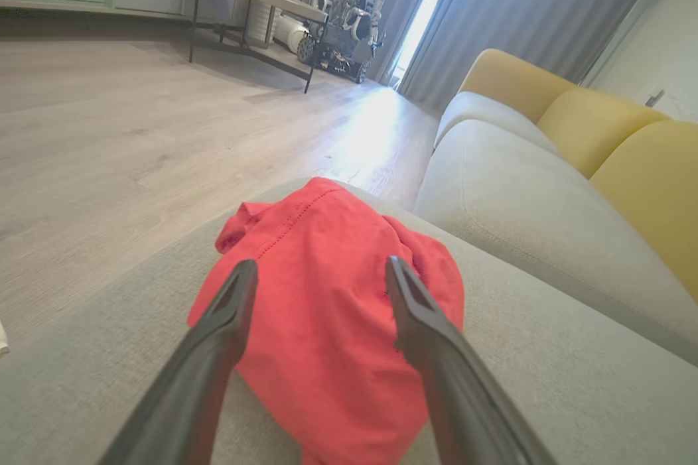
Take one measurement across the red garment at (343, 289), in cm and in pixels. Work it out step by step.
Actual size ≈ 12.9 cm
Opposite edges: (272, 416), (386, 216)
Size in the image = √((386 - 272)² + (416 - 216)²) = 230 px
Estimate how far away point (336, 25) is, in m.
2.971
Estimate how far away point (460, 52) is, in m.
3.085
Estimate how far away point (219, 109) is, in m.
1.437
